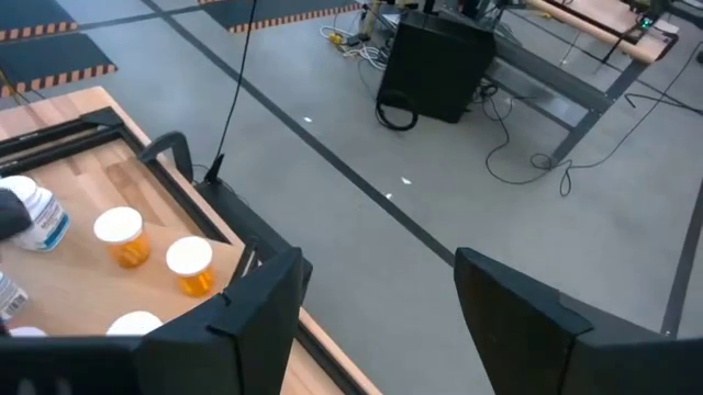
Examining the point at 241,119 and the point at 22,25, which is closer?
the point at 241,119

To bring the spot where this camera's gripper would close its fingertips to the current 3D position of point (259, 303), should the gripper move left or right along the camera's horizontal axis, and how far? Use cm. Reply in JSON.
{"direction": "left", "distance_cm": 2.8}

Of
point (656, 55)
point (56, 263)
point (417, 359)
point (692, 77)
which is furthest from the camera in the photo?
point (692, 77)

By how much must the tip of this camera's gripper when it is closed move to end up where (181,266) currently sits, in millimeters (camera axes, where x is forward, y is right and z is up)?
(257, -183, -51)

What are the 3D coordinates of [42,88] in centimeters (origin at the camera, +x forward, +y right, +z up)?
(194.2, -168.7, 61.2)

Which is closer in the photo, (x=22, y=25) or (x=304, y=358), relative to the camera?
(x=304, y=358)

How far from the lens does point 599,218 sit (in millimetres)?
2221

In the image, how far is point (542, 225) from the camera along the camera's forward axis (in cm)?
207.5

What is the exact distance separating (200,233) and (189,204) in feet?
0.199

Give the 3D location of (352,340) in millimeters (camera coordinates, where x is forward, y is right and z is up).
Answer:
(1412, 14, -562)

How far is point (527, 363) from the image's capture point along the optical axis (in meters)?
0.070

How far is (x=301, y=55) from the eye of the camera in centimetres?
268.8

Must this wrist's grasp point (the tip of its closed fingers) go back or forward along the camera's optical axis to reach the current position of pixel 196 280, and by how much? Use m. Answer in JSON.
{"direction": "forward", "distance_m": 0.281}

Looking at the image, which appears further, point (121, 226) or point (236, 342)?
point (121, 226)

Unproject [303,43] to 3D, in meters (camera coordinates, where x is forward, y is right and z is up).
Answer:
(2.815, -0.356, 1.238)

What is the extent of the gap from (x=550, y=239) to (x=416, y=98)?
3.976 feet

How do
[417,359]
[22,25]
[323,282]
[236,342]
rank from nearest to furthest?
[236,342] → [417,359] → [323,282] → [22,25]

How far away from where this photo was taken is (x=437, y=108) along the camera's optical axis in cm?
243.2

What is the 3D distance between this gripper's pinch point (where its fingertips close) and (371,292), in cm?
150.8

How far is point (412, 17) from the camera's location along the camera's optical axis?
2.152 meters

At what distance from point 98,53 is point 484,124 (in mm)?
2636

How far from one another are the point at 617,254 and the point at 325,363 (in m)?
2.227

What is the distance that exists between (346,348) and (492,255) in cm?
93.5

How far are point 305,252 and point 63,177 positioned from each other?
1.066 m

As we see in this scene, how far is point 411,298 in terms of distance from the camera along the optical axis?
1.585m

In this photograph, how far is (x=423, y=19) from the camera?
2.177 m

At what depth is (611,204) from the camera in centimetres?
233.4
